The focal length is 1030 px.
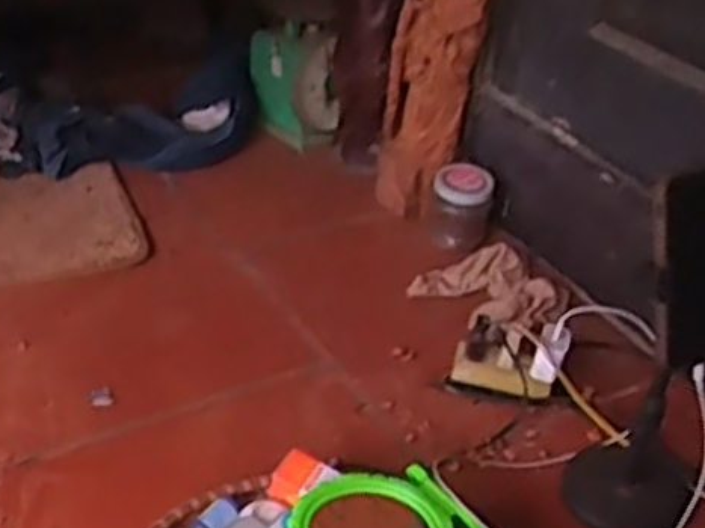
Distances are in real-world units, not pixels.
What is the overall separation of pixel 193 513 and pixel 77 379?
229mm

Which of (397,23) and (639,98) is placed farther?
(397,23)

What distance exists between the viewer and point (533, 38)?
118.7 centimetres

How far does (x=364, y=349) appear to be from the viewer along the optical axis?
1.10 meters

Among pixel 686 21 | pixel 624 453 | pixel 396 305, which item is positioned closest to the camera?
pixel 624 453

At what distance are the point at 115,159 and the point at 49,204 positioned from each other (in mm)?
121

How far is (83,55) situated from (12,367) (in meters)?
0.74

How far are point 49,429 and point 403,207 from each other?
21.00 inches

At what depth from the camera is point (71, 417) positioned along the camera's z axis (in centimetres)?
98.2

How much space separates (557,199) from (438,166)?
5.75 inches

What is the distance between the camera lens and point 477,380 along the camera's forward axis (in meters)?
1.04

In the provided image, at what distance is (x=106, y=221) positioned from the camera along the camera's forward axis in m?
1.24

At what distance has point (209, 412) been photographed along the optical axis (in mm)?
984

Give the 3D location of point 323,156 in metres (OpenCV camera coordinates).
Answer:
(-0.040, -0.145, 1.415)

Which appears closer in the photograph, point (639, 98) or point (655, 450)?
point (655, 450)

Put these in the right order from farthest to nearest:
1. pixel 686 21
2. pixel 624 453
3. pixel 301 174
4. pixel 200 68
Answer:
pixel 200 68 → pixel 301 174 → pixel 686 21 → pixel 624 453

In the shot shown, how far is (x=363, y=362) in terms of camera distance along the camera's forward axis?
3.529 feet

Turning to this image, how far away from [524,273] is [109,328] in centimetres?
47.0

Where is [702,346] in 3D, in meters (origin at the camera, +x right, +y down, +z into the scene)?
(0.276, 0.066, 0.835)

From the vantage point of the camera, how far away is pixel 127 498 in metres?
0.89

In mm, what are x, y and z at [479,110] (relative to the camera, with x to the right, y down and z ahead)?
(150, -181, 1262)

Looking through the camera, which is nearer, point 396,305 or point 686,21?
point 686,21

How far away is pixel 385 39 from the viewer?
124.5 cm
